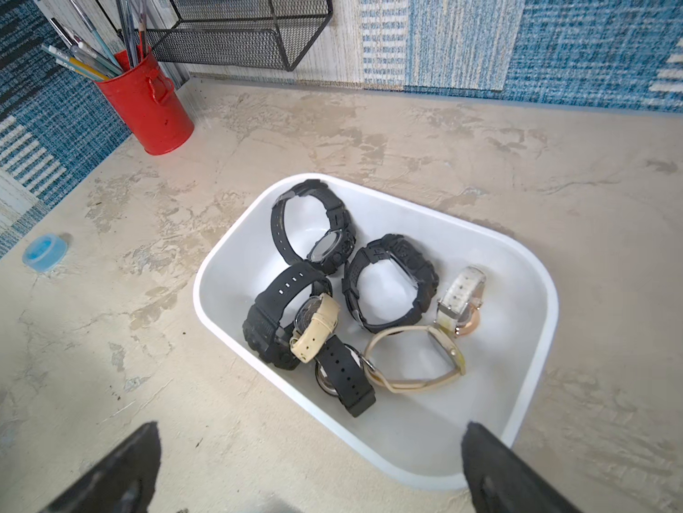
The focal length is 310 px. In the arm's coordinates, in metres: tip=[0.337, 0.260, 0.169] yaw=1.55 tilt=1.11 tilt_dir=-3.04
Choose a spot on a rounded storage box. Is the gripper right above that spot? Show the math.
Rounded storage box: pixel (513, 293)
Where the gripper would land: (364, 485)
Error right in the image ≈ 0.123 m
Error up in the image ≈ 0.107 m
Image right, in the arm's axes = (cos(yaw), sin(yaw)) = (cos(1.55), sin(1.55)) = (0.021, 1.000)
Image up, in the arm's axes = (-sin(yaw), cos(yaw)) = (-1.000, 0.021)
Move = error right × image right + error up × image up = 0.123 × (0.021, 1.000) + 0.107 × (-1.000, 0.021) = (-0.104, 0.125) m
New position = tip + move = (0.337, 0.260) + (-0.104, 0.125) = (0.233, 0.385) m
Distance to move = √((-0.104)² + 0.125²) = 0.163 m
Lined up (within 0.02 m)? 0.163 ≥ 0.02, so no
